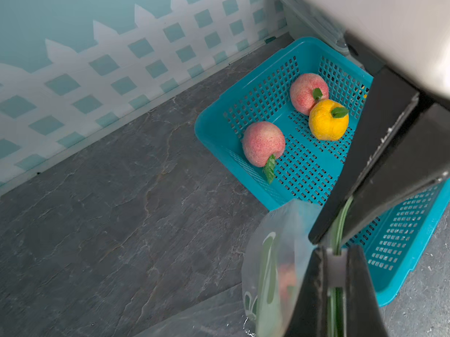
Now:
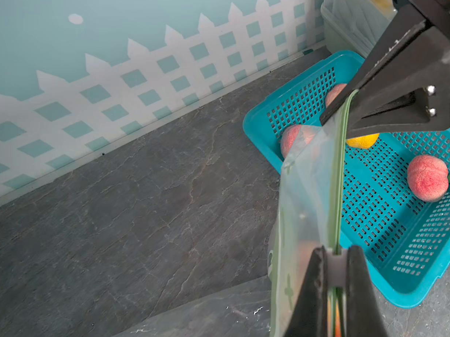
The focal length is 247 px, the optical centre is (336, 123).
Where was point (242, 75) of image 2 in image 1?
[198, 71]
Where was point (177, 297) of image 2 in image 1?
[137, 322]
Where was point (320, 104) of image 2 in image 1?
[285, 96]
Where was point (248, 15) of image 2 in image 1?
[195, 3]
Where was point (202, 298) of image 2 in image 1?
[166, 319]
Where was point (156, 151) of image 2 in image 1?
[103, 164]
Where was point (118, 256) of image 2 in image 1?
[64, 286]
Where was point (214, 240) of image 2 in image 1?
[176, 255]
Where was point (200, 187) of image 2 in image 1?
[156, 199]
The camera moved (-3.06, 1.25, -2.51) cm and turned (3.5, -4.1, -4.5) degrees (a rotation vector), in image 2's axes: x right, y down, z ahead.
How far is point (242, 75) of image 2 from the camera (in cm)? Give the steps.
In image 1: (198, 71)
Lens distortion: small
With the camera's turn undone = (198, 71) rotated by (-3.5, 4.1, 4.5) degrees = (225, 79)
Shift in x = 225 - 242 = -17 px
Pixels from centre = 225 - 336 = -111 px
Depth = (focal length * move right - pixels from centre * move ahead) / shift = (247 * (-3.06) - (-111) * (-2.51)) / (-17) = (-755.82 - 278.61) / (-17) = -1034.43 / (-17) = 60.8 cm
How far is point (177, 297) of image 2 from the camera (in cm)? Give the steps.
In image 1: (137, 322)
Lens distortion: small, but non-square pixels can throw off triangulation
Estimated depth ~ 35.9 cm
